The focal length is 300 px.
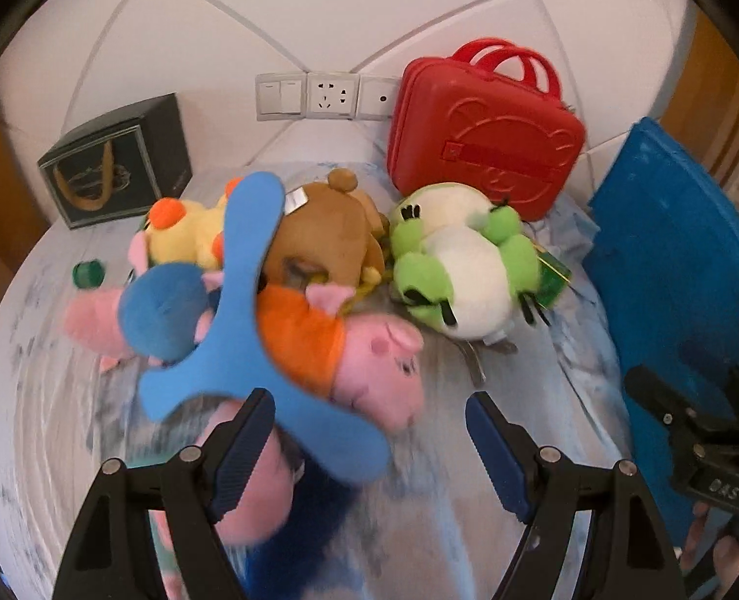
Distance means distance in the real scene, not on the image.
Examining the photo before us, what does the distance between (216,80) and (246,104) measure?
0.236ft

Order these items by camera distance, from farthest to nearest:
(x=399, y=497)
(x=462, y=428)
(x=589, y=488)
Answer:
(x=462, y=428), (x=399, y=497), (x=589, y=488)

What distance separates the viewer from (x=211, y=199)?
423 mm

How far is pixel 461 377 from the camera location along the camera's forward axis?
30.7 centimetres

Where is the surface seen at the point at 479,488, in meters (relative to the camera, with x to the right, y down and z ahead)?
(0.110, 0.184, 0.240)

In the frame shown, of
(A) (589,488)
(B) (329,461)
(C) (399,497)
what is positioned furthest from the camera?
(C) (399,497)

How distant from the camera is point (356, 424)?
0.207 metres

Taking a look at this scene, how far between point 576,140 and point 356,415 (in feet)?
1.562

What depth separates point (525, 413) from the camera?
288mm

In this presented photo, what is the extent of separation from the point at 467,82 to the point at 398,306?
0.293 meters

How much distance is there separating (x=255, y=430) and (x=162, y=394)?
0.692 feet

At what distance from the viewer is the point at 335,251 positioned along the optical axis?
243mm

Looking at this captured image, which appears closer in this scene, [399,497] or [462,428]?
[399,497]

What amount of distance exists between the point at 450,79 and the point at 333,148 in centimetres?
26.8

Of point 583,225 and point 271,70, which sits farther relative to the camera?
point 583,225

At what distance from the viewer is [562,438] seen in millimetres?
272

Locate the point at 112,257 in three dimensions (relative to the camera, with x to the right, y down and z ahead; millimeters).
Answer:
(-397, -72, 336)

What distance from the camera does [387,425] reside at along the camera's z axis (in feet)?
0.706

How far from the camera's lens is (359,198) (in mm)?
308

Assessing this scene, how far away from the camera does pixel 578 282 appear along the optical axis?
0.410m

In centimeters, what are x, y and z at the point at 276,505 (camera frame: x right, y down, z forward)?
(-6.5, 14.2, 16.6)

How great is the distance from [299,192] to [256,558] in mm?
318

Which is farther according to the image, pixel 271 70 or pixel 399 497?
pixel 271 70
